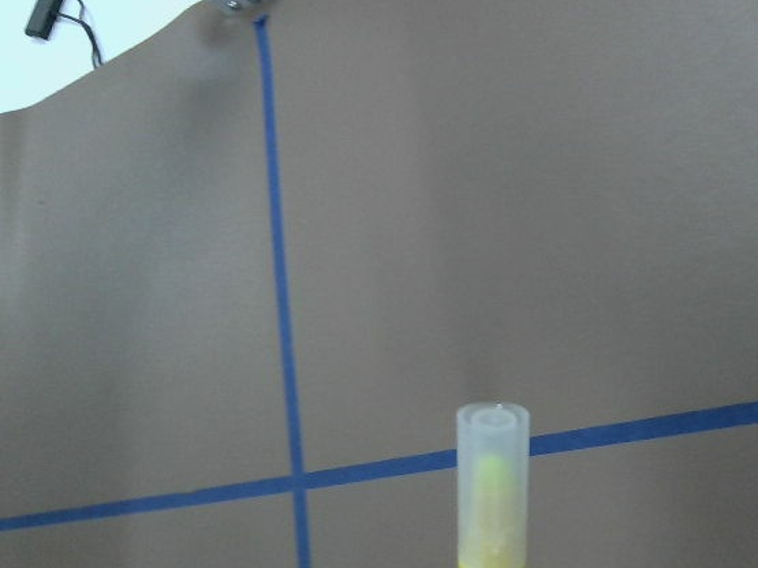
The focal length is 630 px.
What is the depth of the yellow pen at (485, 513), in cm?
18.5
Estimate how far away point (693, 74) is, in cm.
34.1
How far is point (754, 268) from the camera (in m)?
0.31
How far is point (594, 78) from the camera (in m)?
0.37
